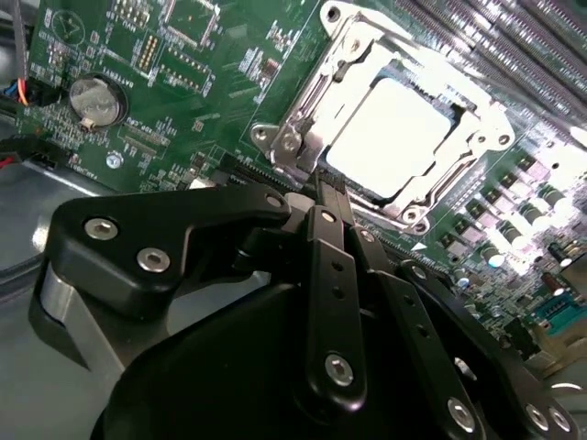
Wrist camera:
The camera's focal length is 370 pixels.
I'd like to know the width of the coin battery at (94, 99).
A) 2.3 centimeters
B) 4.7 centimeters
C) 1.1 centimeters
A

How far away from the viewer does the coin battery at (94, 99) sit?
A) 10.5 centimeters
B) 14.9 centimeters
B

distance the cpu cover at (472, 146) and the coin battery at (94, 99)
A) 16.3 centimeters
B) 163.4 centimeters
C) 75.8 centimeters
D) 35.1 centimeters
A

